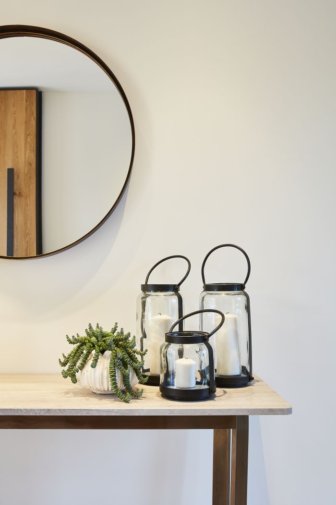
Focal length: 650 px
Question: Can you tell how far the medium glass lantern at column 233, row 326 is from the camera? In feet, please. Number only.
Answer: 6.2

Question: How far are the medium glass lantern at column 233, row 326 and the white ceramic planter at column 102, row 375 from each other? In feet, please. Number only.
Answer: 1.3

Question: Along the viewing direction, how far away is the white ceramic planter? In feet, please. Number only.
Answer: 5.7

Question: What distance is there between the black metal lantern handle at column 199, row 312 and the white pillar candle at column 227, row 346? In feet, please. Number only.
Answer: 0.5

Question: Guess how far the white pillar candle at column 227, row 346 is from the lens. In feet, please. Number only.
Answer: 6.1

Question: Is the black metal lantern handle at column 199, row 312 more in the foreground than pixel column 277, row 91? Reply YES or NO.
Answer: YES

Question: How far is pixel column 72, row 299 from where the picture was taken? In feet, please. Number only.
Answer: 7.1

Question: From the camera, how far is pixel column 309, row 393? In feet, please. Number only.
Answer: 7.1

